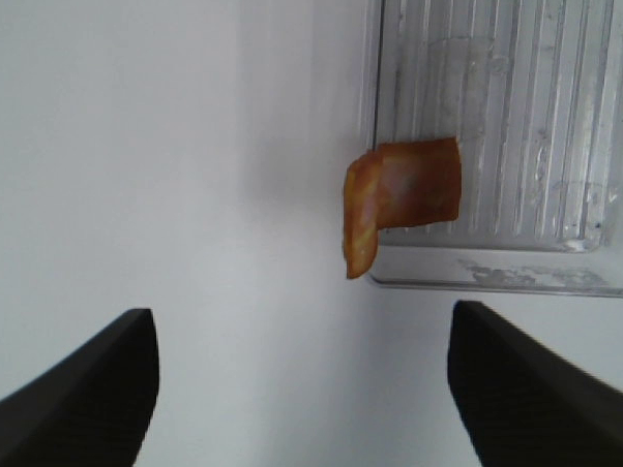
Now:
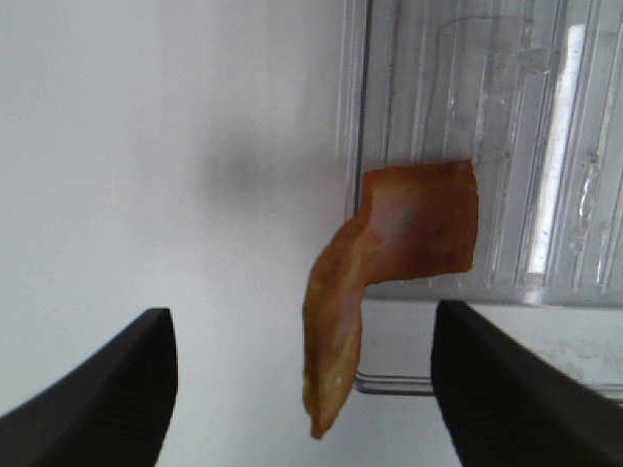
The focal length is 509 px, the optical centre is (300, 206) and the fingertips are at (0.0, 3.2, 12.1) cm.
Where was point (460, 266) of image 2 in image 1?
[449, 215]
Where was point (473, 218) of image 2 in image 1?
[457, 180]
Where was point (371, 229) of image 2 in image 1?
[383, 185]
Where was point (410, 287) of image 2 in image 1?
[413, 235]
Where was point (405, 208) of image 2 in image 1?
[407, 173]
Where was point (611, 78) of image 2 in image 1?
[552, 78]
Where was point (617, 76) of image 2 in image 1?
[556, 77]
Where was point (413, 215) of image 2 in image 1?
[413, 179]
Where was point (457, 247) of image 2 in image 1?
[447, 201]
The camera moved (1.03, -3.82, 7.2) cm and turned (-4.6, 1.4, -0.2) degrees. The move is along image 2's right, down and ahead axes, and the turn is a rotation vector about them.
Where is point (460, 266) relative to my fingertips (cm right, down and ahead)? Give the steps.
Match in image 1: (449, 215)
Lens distortion: small
Without the rotation = (449, 215) rotated by (4.6, -1.4, 0.2) degrees = (436, 175)
Disparity in y = 175 - 266 = -91 px
Pixels from centre = 175 - 206 = -31 px
Depth = (focal length * move down - pixels from centre * move ahead) / disparity = (509 * (-3.82) - (-31) * 7.2) / (-91) = (-1944.38 - (-223.2)) / (-91) = -1721.18 / (-91) = 18.9 cm
Right of the camera = (x - centre x) * depth / focal length = (460 - 300) * 18.9 / 509 = 5.9 cm
Down from the camera = (y - centre y) * depth / focal length = (266 - 206) * 18.9 / 509 = 2.2 cm
Offset = (right, down, depth) - fingertips = (5.9, 2.2, 18.9) - (0.0, 3.2, 12.1) = (5.9, -1.0, 6.8) cm
If I closed now, would that point be between the fingertips? no
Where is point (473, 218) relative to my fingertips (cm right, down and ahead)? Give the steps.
Match in image 1: (457, 180)
Lens distortion: small
Without the rotation = (457, 180) rotated by (4.6, -1.4, 0.2) degrees = (445, 140)
Disparity in y = 140 - 218 = -78 px
Pixels from centre = 140 - 206 = -66 px
Depth = (focal length * move down - pixels from centre * move ahead) / disparity = (509 * (-3.82) - (-66) * 7.2) / (-78) = (-1944.38 - (-475.2)) / (-78) = -1469.18 / (-78) = 18.8 cm
Right of the camera = (x - centre x) * depth / focal length = (473 - 300) * 18.8 / 509 = 6.4 cm
Down from the camera = (y - centre y) * depth / focal length = (218 - 206) * 18.8 / 509 = 0.4 cm
Offset = (right, down, depth) - fingertips = (6.4, 0.4, 18.8) - (0.0, 3.2, 12.1) = (6.4, -2.8, 6.7) cm
If I closed now, would that point be between the fingertips? no
